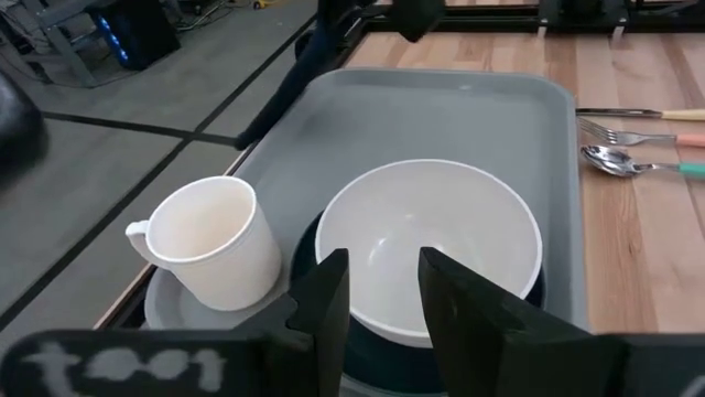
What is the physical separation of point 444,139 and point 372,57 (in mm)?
261

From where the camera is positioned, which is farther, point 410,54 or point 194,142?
point 194,142

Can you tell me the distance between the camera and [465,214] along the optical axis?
291 millimetres

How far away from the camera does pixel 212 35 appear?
317.0 centimetres

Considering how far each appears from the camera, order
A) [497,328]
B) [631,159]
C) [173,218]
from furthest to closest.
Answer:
[631,159] → [173,218] → [497,328]

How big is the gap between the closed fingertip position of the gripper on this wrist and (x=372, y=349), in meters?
0.186

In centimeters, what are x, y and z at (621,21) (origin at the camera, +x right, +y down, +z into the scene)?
(40.1, -27.1, 53.0)

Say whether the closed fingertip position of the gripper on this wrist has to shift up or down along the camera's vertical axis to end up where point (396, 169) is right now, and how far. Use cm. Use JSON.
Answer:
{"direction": "up", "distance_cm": 4.5}

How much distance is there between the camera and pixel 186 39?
322.1 centimetres

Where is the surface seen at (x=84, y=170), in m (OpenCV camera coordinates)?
(-1.534, -0.178, 2.000)

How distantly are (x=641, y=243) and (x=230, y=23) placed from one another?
3745mm

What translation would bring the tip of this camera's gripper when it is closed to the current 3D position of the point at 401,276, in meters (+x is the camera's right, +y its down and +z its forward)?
(0.029, 0.044, 0.193)

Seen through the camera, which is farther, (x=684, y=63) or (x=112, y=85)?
(x=112, y=85)

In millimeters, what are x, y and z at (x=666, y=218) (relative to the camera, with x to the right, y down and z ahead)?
(280, 15, 317)

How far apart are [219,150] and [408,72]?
64.70 inches

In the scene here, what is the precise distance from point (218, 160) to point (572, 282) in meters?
1.860

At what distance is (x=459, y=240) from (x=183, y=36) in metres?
3.732

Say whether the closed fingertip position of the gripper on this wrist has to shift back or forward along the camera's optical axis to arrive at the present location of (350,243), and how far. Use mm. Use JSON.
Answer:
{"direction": "forward", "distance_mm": 173}

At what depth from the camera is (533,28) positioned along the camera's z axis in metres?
0.589

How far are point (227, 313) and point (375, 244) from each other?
14.3cm

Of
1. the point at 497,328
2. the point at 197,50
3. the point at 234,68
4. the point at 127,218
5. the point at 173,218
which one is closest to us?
the point at 497,328

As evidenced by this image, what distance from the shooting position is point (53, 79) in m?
2.916

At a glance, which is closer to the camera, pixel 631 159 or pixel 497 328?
pixel 497 328

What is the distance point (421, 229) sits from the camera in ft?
1.028

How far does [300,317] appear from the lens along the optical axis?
0.065 m

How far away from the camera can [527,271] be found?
0.744ft

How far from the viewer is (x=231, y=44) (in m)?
2.962
